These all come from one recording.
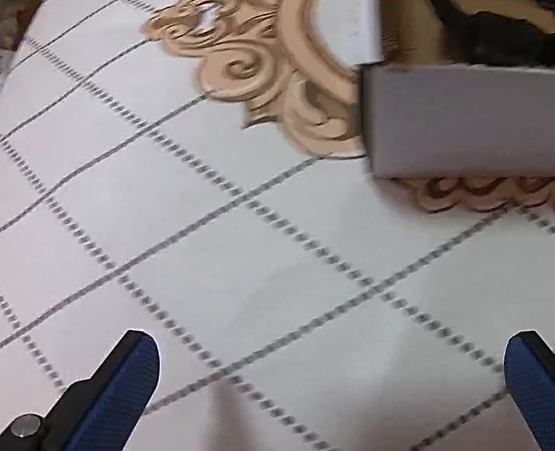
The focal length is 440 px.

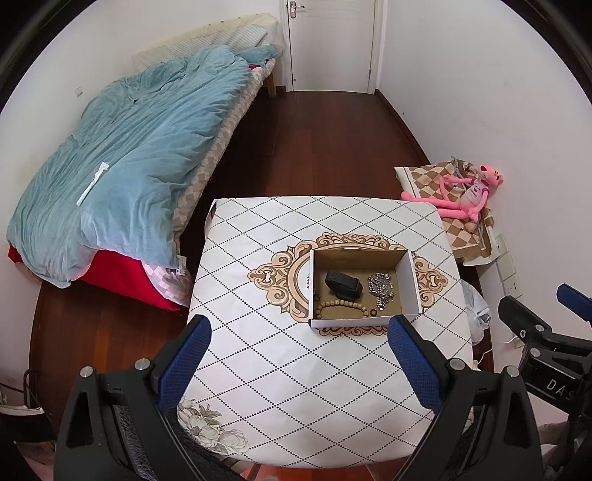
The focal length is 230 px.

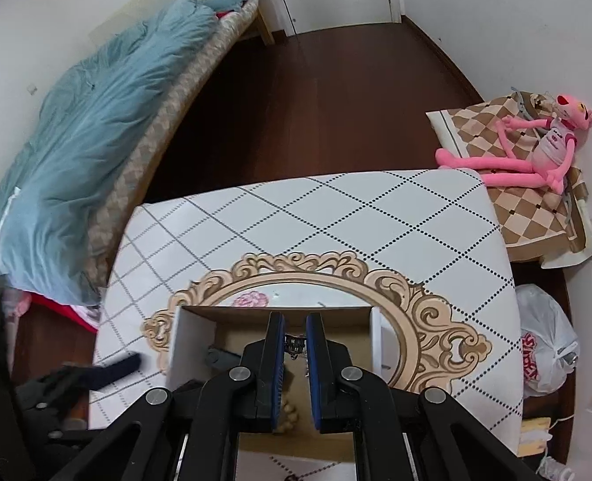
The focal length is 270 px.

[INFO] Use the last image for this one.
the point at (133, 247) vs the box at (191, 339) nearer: the box at (191, 339)
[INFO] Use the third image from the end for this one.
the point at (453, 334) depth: 14 cm
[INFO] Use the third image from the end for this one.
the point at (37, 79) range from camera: 23 cm
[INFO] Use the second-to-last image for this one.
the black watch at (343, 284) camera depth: 37 cm
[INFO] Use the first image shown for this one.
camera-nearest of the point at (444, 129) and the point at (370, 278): the point at (444, 129)
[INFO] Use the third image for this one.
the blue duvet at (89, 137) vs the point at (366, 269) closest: the point at (366, 269)
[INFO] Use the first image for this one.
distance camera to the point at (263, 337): 15 cm
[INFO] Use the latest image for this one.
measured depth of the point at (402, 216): 29 cm
